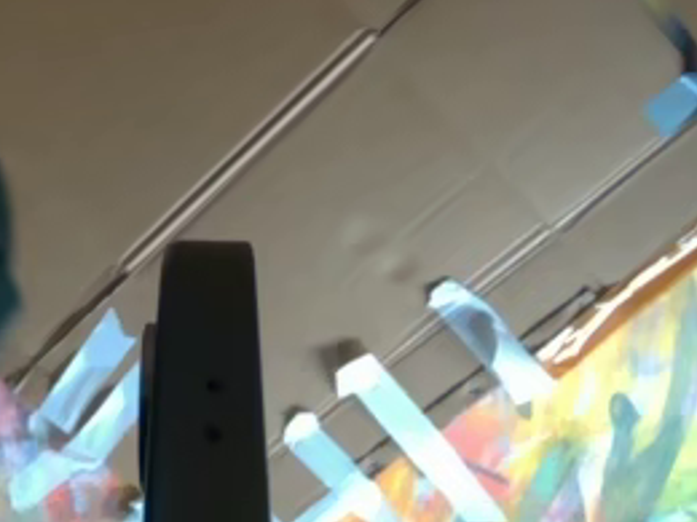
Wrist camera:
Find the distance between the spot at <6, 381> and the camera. 40.1 inches.
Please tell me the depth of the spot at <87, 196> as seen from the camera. 37.4 inches.
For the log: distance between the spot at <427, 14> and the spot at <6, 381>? 25.4 inches.
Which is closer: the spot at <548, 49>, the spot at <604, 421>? The spot at <548, 49>.
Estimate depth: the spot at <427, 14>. 36.8 inches.
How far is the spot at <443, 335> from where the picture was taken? 42.2 inches.
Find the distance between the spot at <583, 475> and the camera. 46.4 inches.
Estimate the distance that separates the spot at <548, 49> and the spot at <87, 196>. 20.4 inches.
